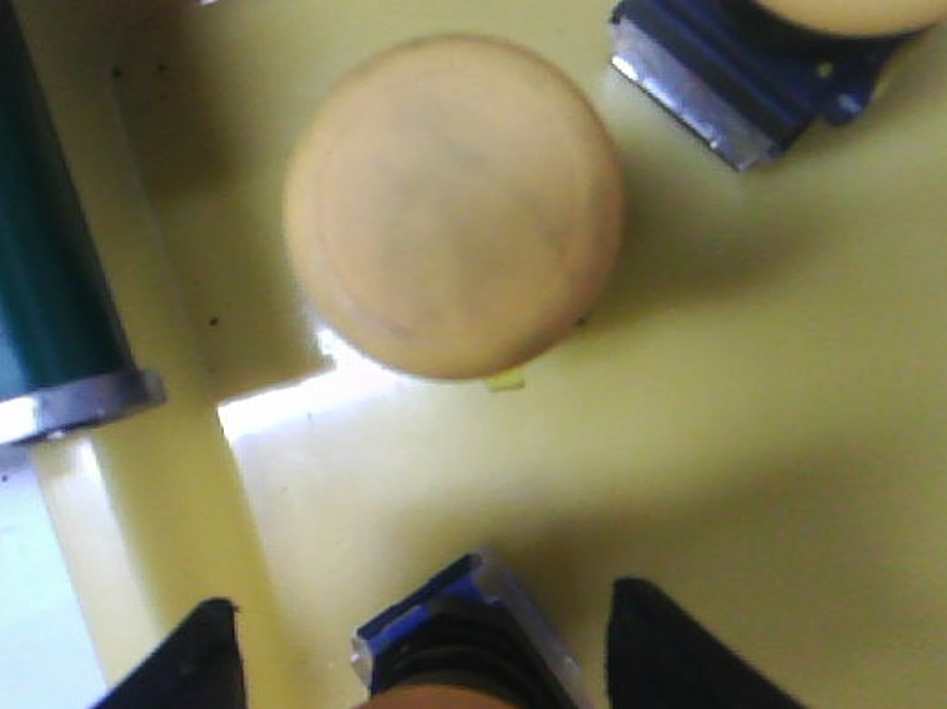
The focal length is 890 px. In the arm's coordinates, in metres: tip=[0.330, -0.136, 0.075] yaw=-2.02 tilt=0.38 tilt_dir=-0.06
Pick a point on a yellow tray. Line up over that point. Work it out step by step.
Yellow tray: at (767, 428)
Spot straight below the gripper: (432, 659)
Error right in the image ≈ 0.058 m
Error up in the image ≈ 0.027 m
Image right, in the arm's axes = (cos(yaw), sin(yaw)) = (cos(-2.02), sin(-2.02)) = (-0.434, -0.901)
Image up, in the arm's axes = (-sin(yaw), cos(yaw)) = (0.901, -0.434)
Move = error right × image right + error up × image up = 0.058 × (-0.434, -0.901) + 0.027 × (0.901, -0.434) = (-0.001, -0.064) m
Goal = tip + move = (0.330, -0.136) + (-0.001, -0.064) = (0.329, -0.200) m
Length of the move = √((-0.001)² + (-0.064)²) = 0.064 m
Lined up to begin with (within 0.02 m)? 0.064 ≥ 0.02, so no
